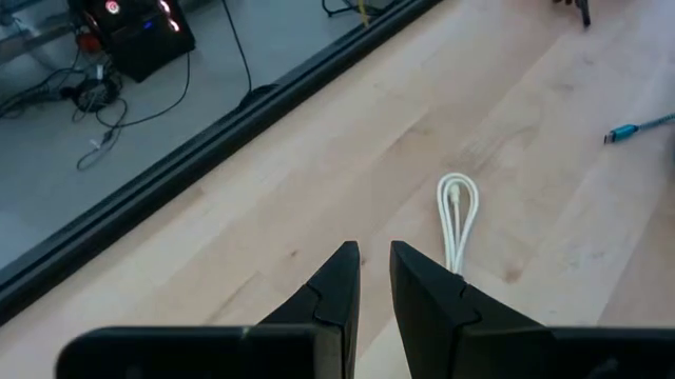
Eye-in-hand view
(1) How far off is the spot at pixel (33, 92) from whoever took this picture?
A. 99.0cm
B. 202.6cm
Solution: B
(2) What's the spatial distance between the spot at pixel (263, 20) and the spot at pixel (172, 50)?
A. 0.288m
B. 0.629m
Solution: B
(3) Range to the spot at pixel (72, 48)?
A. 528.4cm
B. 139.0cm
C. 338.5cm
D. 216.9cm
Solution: D
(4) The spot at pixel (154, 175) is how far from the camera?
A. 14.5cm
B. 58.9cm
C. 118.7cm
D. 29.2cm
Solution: D
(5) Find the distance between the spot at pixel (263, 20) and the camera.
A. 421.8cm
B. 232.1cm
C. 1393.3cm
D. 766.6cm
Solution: B
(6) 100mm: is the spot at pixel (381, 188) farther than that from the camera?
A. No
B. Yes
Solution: B
